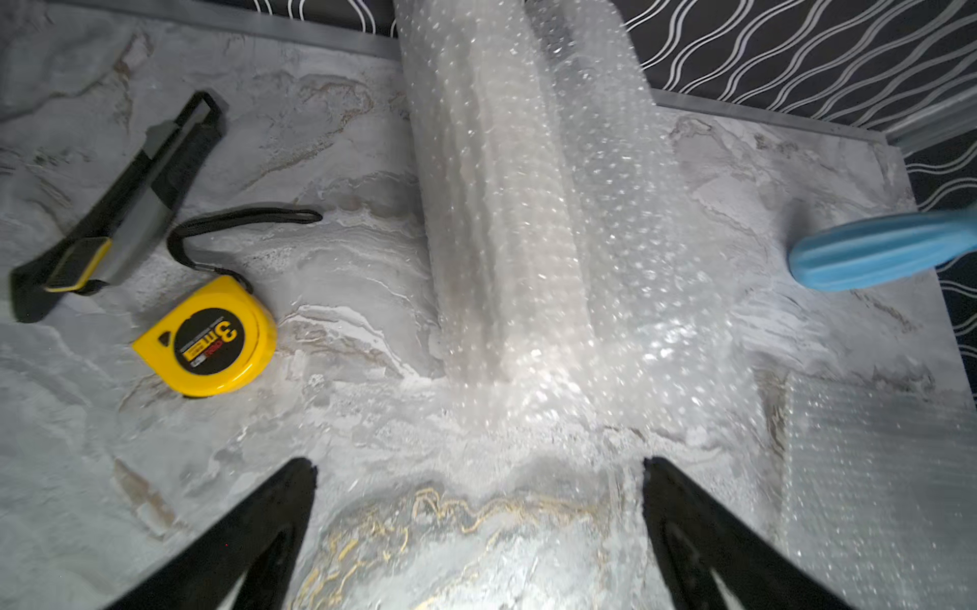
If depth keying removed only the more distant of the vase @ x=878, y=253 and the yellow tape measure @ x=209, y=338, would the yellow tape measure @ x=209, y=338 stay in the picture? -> Yes.
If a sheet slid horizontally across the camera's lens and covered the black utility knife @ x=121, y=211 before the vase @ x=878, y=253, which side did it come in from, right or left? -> Left.
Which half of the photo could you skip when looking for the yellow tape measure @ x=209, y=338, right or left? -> Right.
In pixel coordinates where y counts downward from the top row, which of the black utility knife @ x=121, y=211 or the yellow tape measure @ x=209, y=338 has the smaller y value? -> The black utility knife.
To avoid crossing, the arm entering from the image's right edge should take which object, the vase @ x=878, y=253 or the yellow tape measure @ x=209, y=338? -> The vase.
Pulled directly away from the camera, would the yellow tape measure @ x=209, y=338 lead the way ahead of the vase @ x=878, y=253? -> No.
